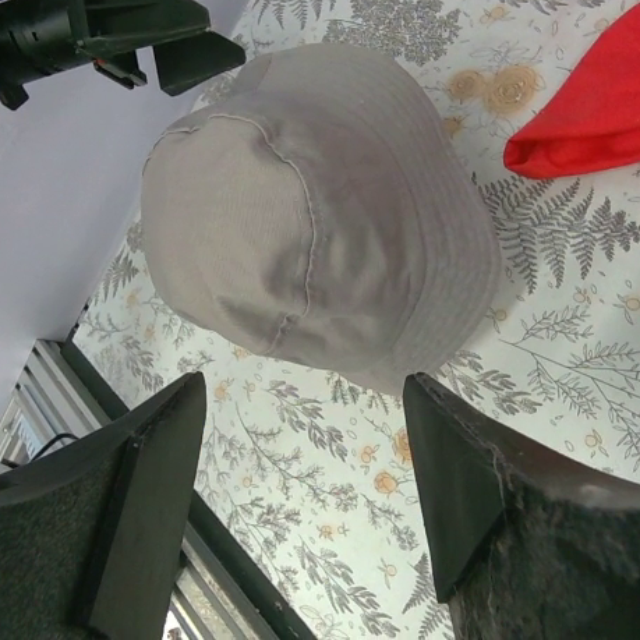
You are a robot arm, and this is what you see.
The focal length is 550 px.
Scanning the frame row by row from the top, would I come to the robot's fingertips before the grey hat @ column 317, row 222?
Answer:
no
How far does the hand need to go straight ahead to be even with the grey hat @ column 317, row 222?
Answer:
about 121mm
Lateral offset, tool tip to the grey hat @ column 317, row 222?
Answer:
right by 5mm
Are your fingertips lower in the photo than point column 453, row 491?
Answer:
no
